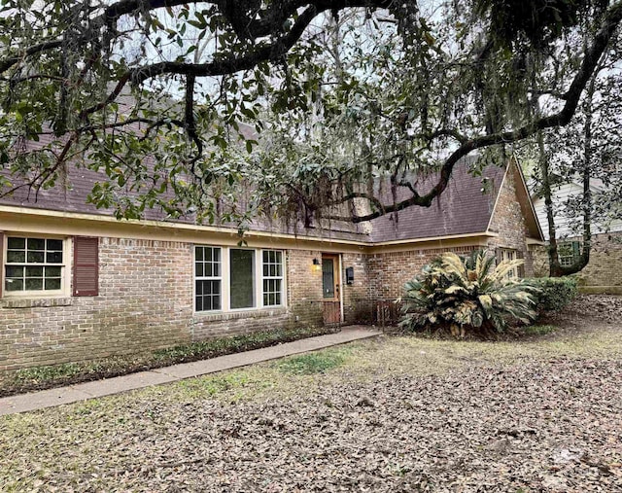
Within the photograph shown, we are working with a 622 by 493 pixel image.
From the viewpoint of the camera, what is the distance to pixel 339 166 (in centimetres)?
548

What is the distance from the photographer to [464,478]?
114 inches

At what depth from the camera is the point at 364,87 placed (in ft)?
15.9

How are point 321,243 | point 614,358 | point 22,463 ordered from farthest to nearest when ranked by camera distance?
1. point 321,243
2. point 614,358
3. point 22,463

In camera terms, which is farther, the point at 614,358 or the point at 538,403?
the point at 614,358

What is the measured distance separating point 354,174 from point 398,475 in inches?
141

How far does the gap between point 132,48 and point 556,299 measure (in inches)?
450

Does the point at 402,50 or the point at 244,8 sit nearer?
the point at 244,8

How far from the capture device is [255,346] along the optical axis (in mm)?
8648

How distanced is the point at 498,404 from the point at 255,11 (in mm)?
4519

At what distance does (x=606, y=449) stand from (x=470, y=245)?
8.82 metres

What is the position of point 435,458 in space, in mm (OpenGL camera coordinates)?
(992, -1683, -3248)

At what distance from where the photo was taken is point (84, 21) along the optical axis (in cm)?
283

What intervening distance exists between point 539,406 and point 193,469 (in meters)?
3.57

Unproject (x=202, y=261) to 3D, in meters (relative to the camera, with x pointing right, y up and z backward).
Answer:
(-2.44, -0.33, -9.21)

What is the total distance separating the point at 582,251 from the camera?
570 inches

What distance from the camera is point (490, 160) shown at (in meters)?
5.92

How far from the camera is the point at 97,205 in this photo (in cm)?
522

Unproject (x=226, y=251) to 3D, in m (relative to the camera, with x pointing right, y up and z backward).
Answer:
(-1.97, -0.11, -9.58)

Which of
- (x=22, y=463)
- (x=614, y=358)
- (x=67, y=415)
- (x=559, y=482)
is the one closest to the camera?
(x=559, y=482)

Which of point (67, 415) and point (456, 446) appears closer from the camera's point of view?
point (456, 446)

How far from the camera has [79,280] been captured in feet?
23.4

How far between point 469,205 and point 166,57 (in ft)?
34.5
